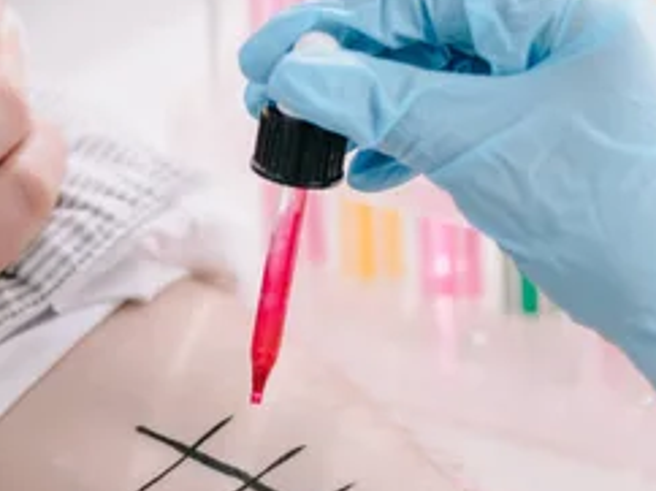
line length point <220, 343> to the pipette at <296, 174>:
3 in
the pipette at <296, 174> camera depth:
28 in
sensor-to-blue latex glove distance:
29 in
depth of point <345, 302>:
40 in
estimated 3D distance, the blue latex glove at <562, 161> to point <454, 391>:
9 in
nearer the camera, point <220, 343> or point <454, 391>:
point <220, 343>
measured depth of point <215, 367>:
31 in
